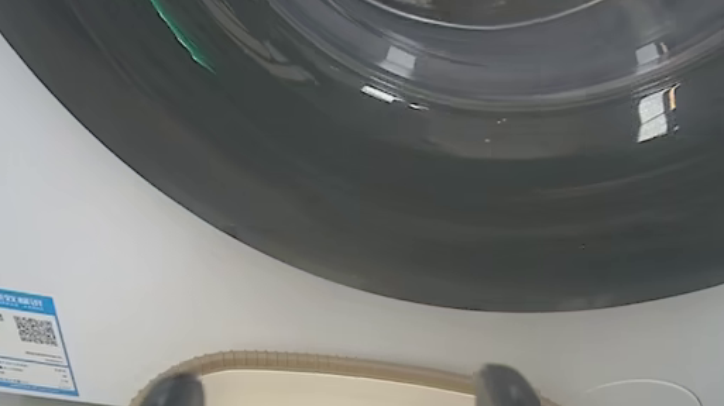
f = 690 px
<question>Tell me how far it is between the surface at [271, 31] and the surface at [116, 161]. (Unit: centimetres) Number only.</question>
<answer>11.6</answer>
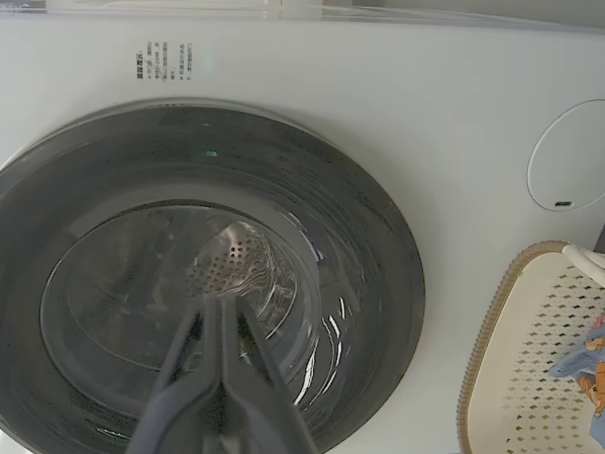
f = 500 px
<question>Tell me how far it is between the surface at [351, 444] and the surface at [428, 164]. (Unit: centimetres) Number only.</question>
<answer>36.4</answer>
